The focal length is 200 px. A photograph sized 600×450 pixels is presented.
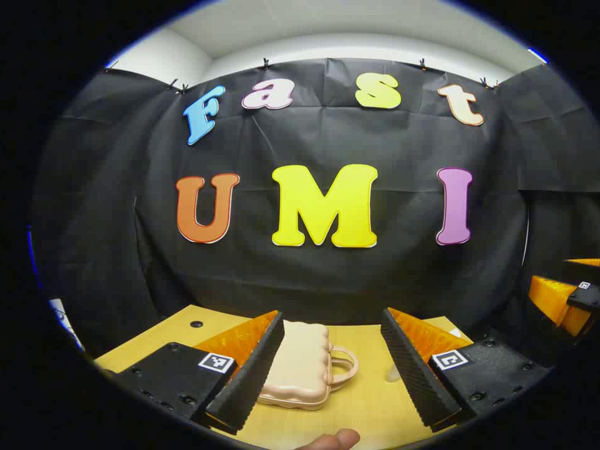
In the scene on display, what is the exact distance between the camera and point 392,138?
22.61 inches

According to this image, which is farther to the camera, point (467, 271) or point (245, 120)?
point (245, 120)

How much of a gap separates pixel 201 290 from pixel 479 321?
1.187 m

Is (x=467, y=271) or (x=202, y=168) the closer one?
(x=467, y=271)

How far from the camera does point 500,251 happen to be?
46.9cm

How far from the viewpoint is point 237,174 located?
0.675 metres

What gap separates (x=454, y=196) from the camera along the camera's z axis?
523mm

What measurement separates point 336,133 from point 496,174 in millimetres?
672

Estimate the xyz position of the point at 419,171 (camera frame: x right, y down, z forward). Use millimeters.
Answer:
(393, -210, 558)

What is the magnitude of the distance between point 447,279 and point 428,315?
18.0 centimetres

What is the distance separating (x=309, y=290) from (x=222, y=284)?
332 mm

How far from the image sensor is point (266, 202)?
2.149ft

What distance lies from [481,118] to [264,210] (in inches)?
39.88

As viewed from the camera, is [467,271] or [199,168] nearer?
[467,271]

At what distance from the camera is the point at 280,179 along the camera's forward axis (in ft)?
2.104

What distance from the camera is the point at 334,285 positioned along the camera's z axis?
61.9cm

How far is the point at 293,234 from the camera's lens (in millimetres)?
634

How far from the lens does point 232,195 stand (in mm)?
674

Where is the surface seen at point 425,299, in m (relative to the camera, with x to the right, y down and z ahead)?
(0.443, 0.311, 0.564)

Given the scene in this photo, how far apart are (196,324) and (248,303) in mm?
229

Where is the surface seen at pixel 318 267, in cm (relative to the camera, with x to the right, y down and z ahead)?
(5.7, 15.5, 62.7)
